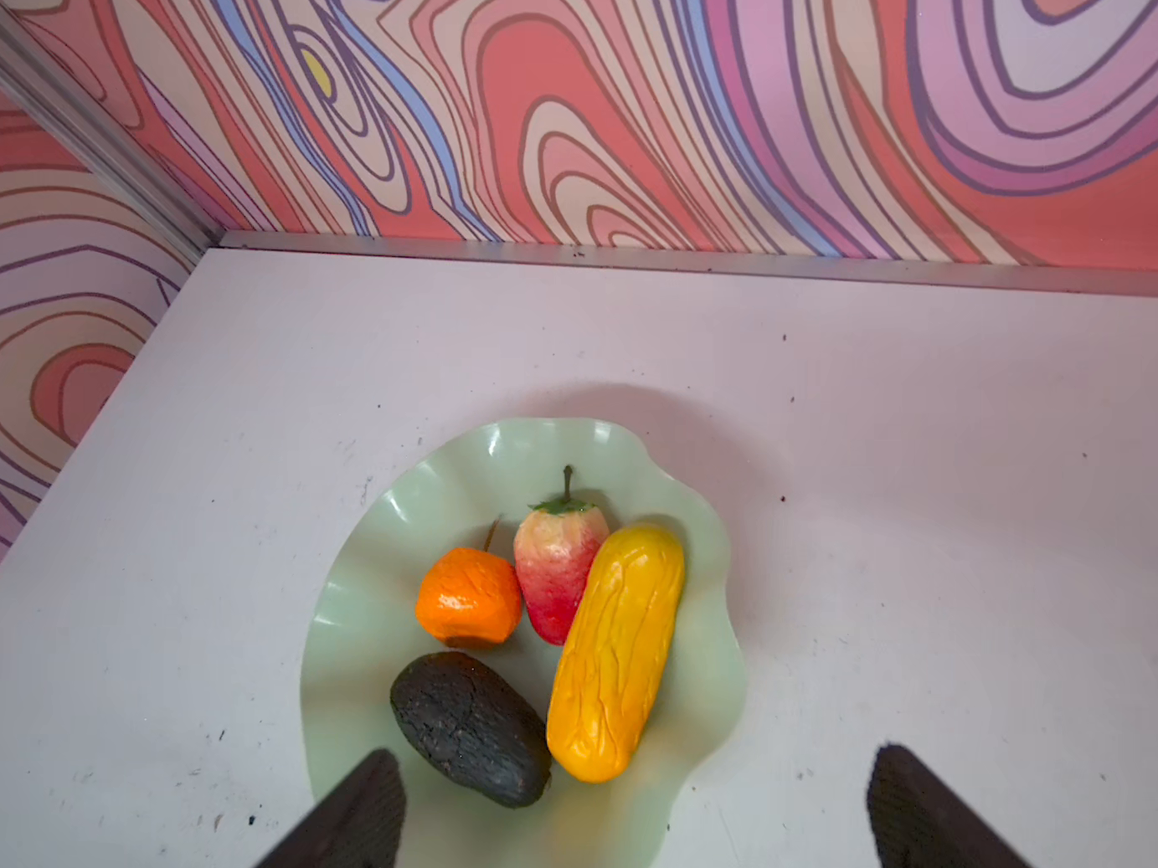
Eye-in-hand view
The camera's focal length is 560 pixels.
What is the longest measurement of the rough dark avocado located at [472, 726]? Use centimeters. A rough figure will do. Best guess, 9 centimeters.
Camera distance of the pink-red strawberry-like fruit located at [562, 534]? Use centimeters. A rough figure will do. Around 31 centimeters.
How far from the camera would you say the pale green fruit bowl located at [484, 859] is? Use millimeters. Estimated at 258 millimeters.
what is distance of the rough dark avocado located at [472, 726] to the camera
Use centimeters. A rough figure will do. About 28 centimeters.
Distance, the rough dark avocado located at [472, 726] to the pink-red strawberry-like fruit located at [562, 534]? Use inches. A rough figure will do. Approximately 4 inches.
